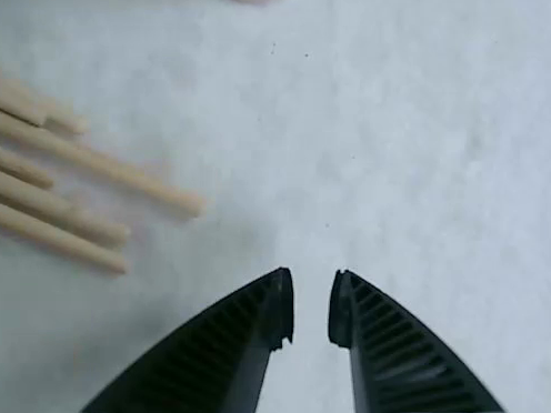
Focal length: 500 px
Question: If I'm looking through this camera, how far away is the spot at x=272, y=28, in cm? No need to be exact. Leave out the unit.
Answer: 17

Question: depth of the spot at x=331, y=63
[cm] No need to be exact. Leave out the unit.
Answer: 18

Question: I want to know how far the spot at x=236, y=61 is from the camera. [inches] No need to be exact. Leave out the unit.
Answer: 7

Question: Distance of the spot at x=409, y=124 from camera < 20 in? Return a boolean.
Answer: true

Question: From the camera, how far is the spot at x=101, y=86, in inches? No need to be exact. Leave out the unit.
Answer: 6

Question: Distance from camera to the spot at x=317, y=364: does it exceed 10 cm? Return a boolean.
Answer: true

